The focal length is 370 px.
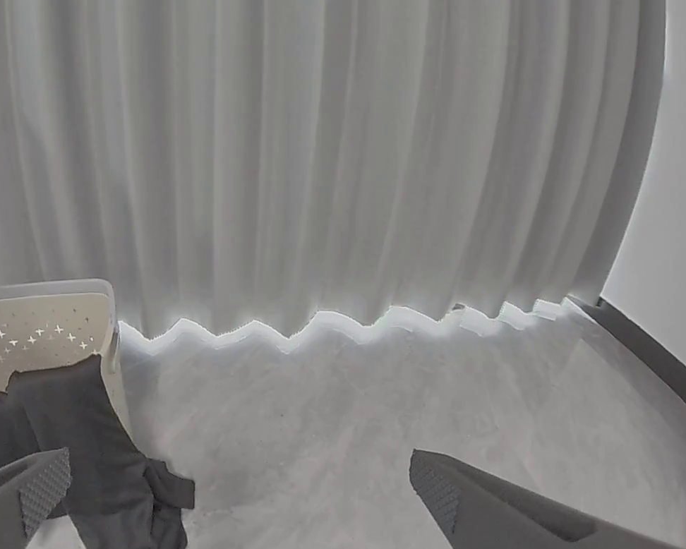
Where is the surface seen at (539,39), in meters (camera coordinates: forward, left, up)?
(0.880, -0.568, 0.610)

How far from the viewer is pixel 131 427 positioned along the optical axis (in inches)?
26.07

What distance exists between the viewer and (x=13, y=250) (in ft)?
2.248

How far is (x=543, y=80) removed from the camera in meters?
0.922

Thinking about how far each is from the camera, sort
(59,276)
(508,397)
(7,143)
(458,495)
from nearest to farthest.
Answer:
(458,495), (7,143), (59,276), (508,397)

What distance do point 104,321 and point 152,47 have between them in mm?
563

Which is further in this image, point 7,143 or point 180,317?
point 180,317

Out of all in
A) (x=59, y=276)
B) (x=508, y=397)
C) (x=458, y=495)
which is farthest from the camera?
(x=508, y=397)

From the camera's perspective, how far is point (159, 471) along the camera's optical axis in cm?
50.8

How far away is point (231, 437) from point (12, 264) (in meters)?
0.722

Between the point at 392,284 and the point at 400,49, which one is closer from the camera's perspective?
the point at 400,49

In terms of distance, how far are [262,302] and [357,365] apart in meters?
0.308

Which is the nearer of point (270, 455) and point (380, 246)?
point (270, 455)

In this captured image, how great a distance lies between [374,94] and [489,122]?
0.315m

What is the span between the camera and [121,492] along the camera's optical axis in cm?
41.6

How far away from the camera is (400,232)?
0.993 metres

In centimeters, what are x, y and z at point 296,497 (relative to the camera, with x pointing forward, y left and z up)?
(62.4, 6.5, -41.6)

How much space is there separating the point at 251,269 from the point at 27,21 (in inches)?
31.31

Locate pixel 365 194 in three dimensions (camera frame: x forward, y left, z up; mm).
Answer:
(946, -62, 202)

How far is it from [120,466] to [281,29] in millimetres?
861

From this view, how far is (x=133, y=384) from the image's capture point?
2.524ft

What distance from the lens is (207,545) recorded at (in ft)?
1.645

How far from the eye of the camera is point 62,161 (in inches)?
24.29
